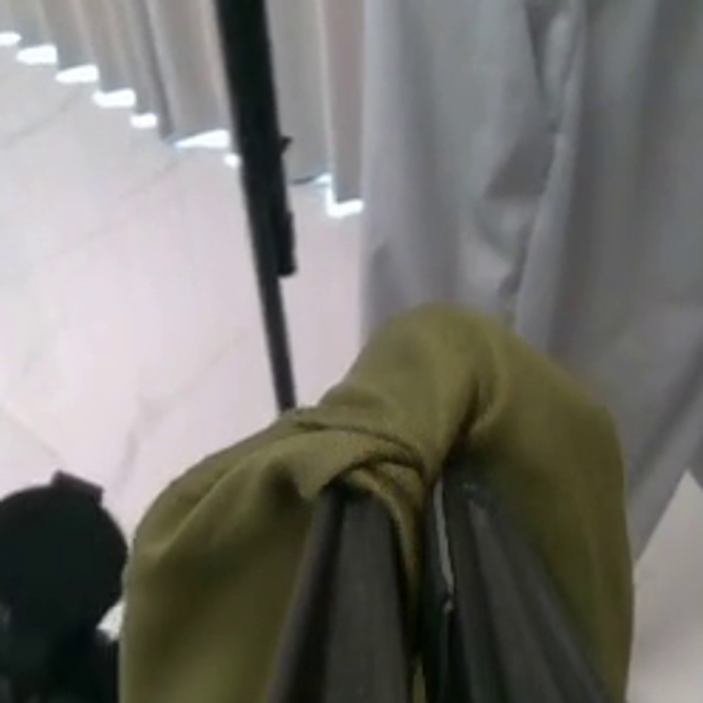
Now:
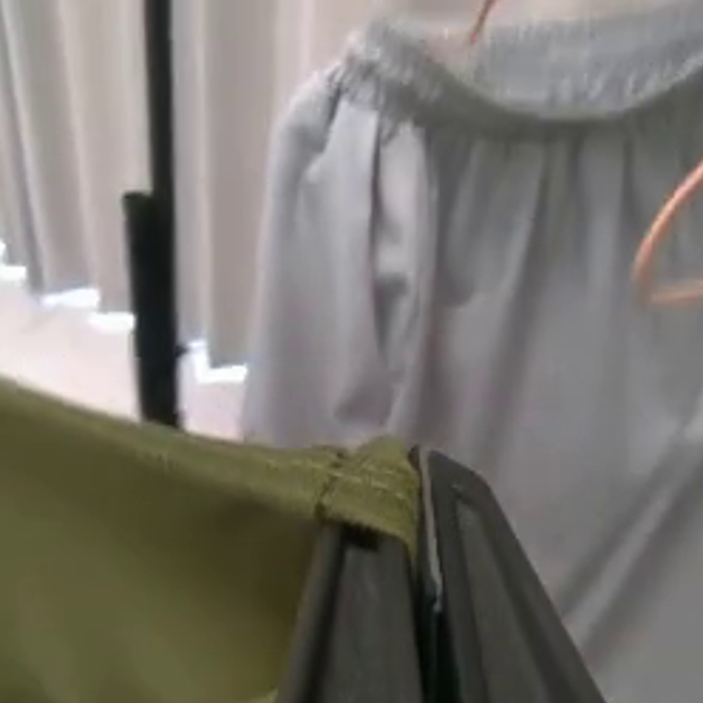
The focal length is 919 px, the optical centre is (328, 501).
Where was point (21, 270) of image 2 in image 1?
[152, 118]
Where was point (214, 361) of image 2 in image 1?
[339, 193]
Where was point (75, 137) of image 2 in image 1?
out of view
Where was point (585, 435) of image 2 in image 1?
out of view
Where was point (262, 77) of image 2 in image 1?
out of view
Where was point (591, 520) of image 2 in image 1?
out of view
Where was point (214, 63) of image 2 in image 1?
out of view
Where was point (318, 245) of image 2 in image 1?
out of view
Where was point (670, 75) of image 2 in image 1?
out of view
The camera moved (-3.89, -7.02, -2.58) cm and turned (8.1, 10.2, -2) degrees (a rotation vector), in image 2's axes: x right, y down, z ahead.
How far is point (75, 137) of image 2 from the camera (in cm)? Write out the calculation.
Same point in image 1: out of view, so can't triangulate
Depth by eye ≈ 184.9 cm
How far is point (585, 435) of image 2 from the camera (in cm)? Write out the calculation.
Same point in image 1: out of view, so can't triangulate
Depth by eye ≈ 59.5 cm
